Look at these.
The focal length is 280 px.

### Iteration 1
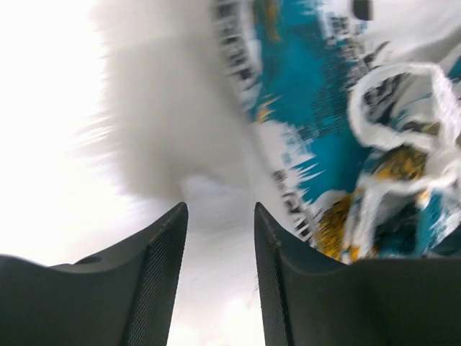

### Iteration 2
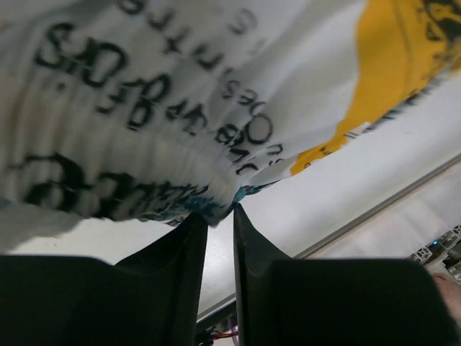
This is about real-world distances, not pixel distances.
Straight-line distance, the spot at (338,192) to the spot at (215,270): 6 inches.
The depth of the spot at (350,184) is 11 inches.
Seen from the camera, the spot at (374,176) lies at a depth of 11 inches.
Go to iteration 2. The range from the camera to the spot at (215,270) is 11 inches.
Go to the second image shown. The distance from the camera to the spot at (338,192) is 11 inches.
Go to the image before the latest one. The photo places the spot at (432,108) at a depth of 5 inches.
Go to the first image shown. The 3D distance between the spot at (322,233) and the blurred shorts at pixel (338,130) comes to 3 inches.
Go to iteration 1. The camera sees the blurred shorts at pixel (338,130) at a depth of 6 inches.
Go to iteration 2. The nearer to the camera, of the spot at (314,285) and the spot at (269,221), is the spot at (314,285).
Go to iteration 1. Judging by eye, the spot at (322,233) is 7 inches from the camera.
